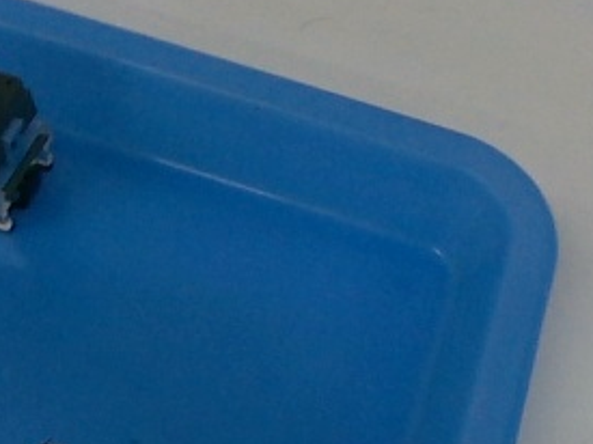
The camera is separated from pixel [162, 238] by 26.2 centimeters.
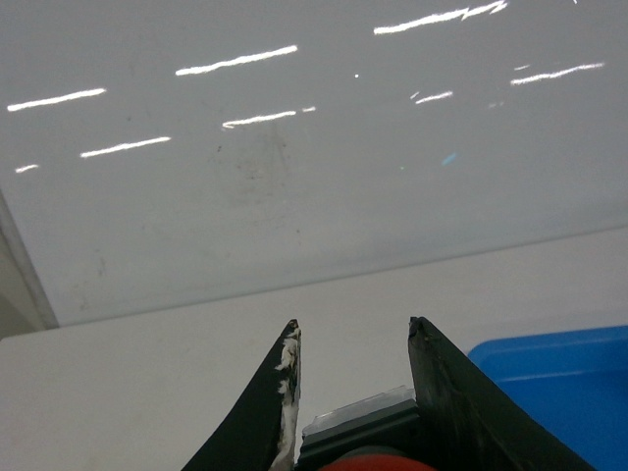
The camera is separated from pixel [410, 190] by 48.9 centimeters.
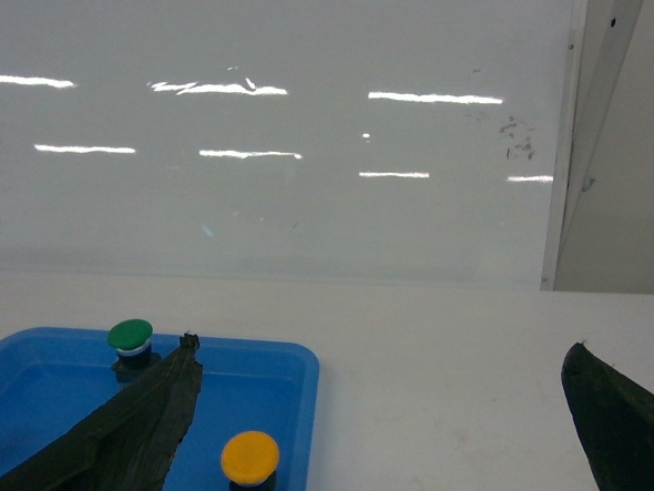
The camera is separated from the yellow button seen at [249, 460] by 28.7 centimeters.
